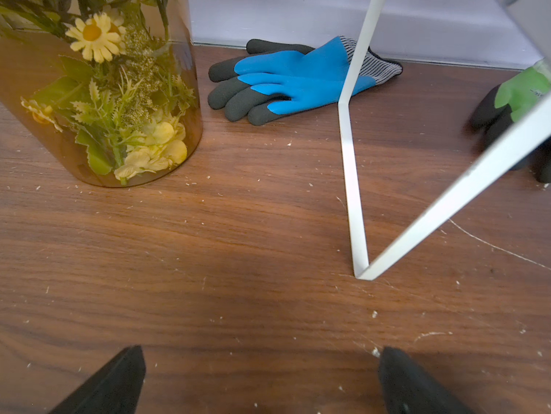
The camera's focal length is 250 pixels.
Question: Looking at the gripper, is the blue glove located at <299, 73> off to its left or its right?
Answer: right

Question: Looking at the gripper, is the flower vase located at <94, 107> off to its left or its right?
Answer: left

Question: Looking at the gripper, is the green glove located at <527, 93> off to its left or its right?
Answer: right

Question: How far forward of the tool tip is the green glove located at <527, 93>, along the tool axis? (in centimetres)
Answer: about 23.6 cm

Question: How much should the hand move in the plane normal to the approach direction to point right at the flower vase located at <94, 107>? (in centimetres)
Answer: left 10.8 cm, up 7.2 cm

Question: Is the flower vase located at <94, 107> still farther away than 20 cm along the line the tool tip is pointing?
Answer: no

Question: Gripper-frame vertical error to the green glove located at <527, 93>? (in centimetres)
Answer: up 7.6 cm

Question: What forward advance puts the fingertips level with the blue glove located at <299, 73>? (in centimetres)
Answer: about 26.4 cm

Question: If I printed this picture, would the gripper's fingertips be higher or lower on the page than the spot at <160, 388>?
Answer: higher

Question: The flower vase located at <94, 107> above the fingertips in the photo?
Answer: yes

